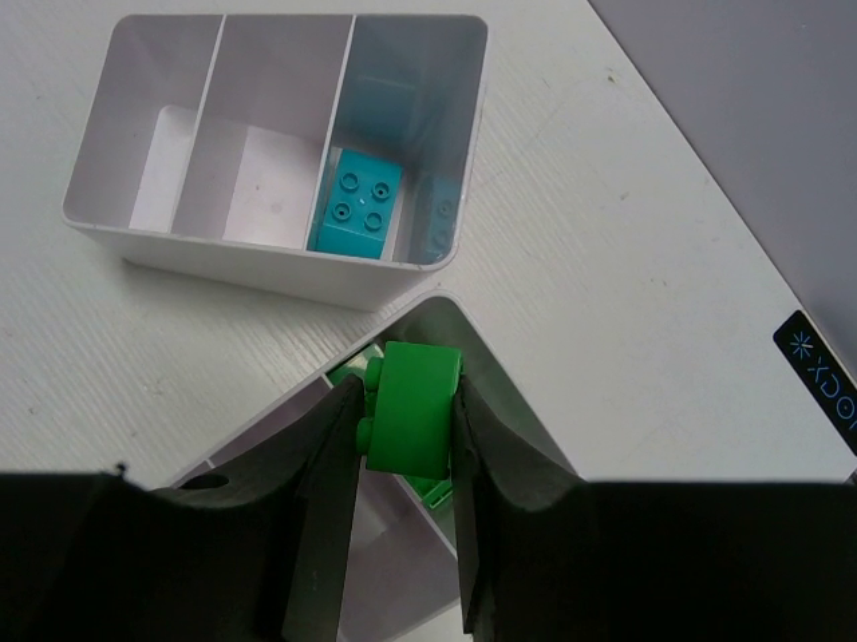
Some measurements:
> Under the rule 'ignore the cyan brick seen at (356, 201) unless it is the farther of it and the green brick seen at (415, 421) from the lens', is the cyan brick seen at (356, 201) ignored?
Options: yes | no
no
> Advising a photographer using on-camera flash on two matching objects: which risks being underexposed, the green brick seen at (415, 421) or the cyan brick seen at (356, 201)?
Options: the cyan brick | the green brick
the cyan brick
